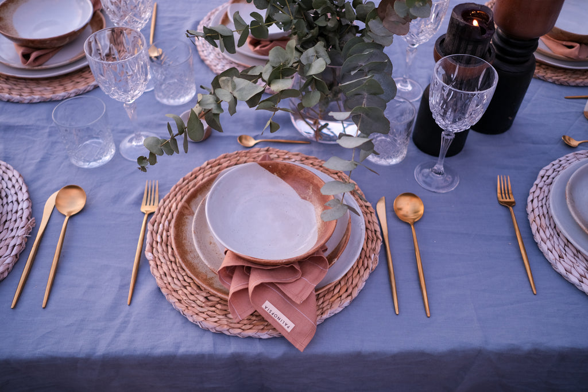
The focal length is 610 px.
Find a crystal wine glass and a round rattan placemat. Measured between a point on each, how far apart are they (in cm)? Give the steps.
Crystal wine glass: pixel (456, 109), depth ≈ 95.7 cm
Round rattan placemat: pixel (219, 308), depth ≈ 89.3 cm
Offset in the image plane ≈ 46.7 cm
Depth offset = 95.7 - 89.3 = 6.4 cm
Distance = √(offset in the image plane² + depth offset²) = √(46.7² + 6.4²) = 47.1 cm
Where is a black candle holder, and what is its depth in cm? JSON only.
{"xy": [448, 46], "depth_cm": 101.9}
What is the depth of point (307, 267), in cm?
88.6
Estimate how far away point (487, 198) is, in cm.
105.5
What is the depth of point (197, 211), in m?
0.969
